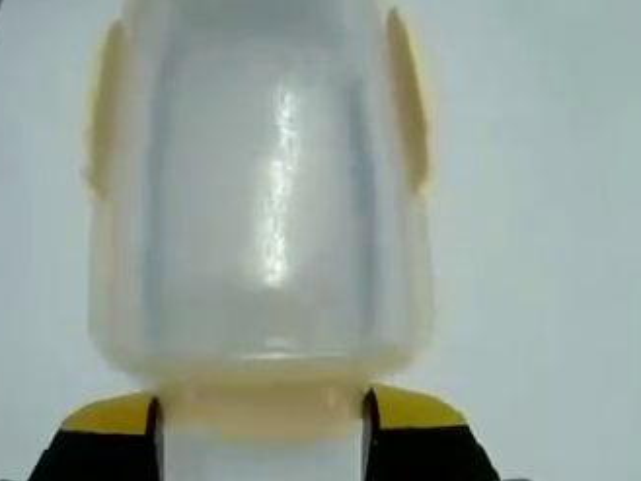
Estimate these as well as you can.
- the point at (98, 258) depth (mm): 179
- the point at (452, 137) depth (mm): 217
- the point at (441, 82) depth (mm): 222
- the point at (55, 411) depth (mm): 172
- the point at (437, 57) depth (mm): 225
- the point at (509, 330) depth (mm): 203
